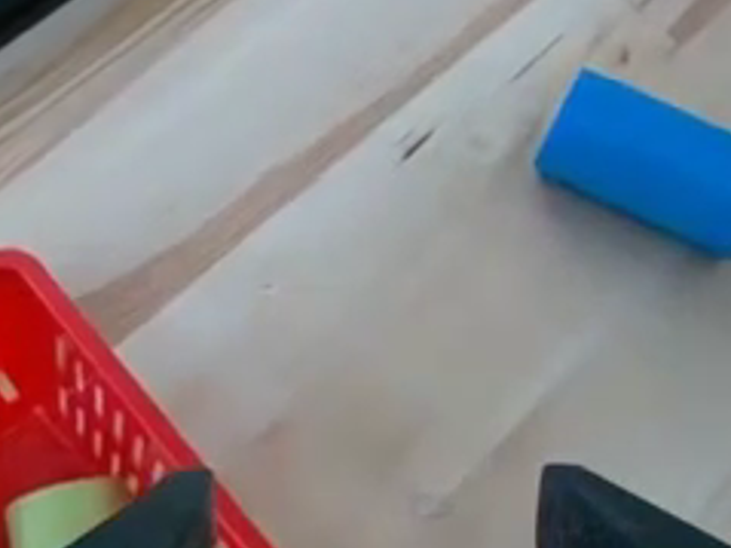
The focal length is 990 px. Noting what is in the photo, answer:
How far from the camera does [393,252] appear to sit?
27.8 cm

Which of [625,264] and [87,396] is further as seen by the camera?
[625,264]

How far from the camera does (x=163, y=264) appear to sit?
0.27 metres

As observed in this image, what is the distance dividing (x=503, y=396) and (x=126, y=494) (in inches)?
4.03

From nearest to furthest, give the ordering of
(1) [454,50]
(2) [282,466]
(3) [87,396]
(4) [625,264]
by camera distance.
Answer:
(3) [87,396], (2) [282,466], (4) [625,264], (1) [454,50]

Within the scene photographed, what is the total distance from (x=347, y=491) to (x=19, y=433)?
0.276ft

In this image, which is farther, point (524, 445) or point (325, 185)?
point (325, 185)

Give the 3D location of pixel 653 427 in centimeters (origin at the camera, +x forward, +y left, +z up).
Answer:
(26.5, -7.5, -4.1)

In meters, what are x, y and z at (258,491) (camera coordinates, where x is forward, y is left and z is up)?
(0.246, 0.027, -0.055)

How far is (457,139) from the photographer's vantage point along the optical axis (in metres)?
0.30

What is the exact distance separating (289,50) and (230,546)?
16.5 centimetres

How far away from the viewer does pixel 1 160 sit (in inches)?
10.92

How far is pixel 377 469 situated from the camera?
0.25 m

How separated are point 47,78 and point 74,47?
1.3 cm

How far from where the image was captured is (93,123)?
28.6cm

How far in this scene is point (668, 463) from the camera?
0.856 feet

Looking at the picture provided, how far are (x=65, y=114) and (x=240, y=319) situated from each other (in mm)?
82

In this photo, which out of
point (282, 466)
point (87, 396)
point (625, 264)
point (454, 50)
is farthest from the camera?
point (454, 50)

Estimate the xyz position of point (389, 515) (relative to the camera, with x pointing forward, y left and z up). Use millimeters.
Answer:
(247, -6, -61)

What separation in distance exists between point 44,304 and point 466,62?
0.525ft

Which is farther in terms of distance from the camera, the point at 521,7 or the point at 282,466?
the point at 521,7

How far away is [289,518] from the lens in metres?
0.24

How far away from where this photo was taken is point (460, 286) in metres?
0.28
